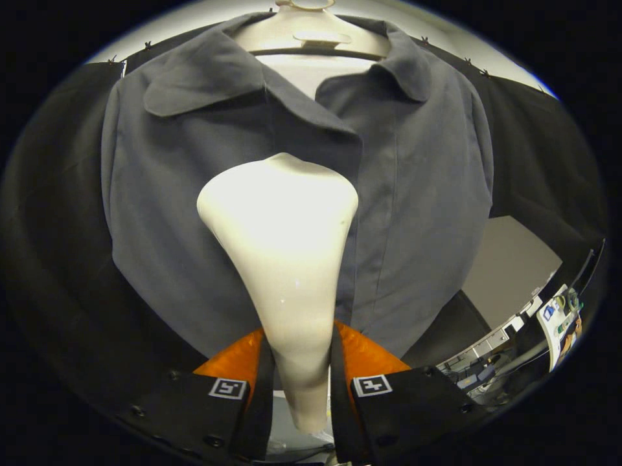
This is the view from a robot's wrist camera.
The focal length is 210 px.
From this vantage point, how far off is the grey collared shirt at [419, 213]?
The grey collared shirt at [419, 213] sits about 20.0 cm away.
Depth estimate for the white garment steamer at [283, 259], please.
Somewhere near 10.7 cm.
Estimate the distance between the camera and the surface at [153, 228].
15.5 cm or so.
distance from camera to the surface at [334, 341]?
Estimated at 11.3 cm.
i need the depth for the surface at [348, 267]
Around 19.9 cm.
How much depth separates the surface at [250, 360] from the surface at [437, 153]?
Close to 9.0 cm.
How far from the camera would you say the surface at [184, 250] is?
16.7 cm from the camera.
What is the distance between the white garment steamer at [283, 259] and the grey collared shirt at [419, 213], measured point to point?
About 16.2 cm, straight-line.
